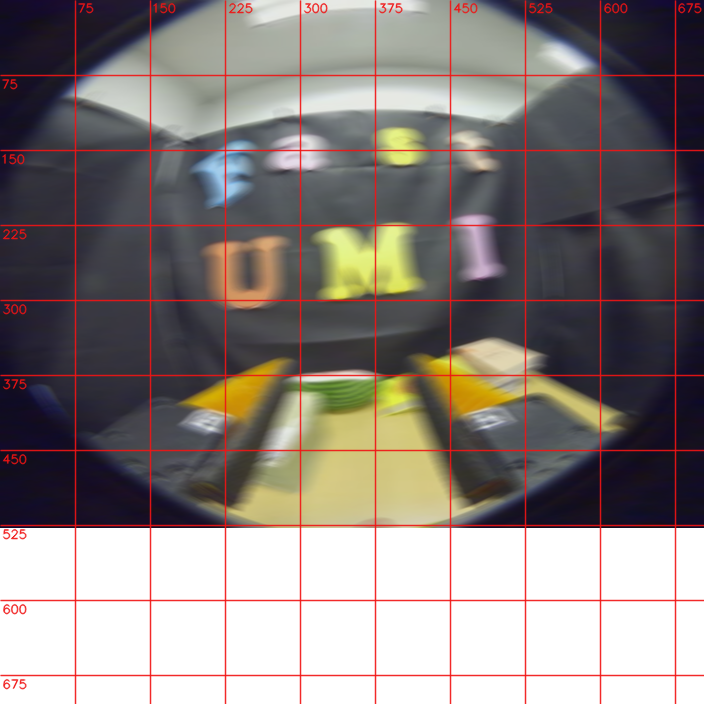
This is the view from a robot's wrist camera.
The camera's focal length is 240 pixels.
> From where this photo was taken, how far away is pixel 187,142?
about 0.902 metres
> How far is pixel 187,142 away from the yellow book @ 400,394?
about 1.661 metres
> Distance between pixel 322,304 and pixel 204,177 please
about 0.906 metres
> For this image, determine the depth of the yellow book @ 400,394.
about 0.577 metres
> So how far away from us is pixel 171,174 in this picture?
about 0.855 metres
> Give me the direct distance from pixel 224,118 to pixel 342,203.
about 1.056 metres
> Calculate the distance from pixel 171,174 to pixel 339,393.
about 1.326 metres
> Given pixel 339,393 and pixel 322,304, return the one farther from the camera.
pixel 322,304
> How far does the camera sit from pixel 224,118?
about 1.000 metres
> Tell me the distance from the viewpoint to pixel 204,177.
about 0.924 metres
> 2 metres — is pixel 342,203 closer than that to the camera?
yes
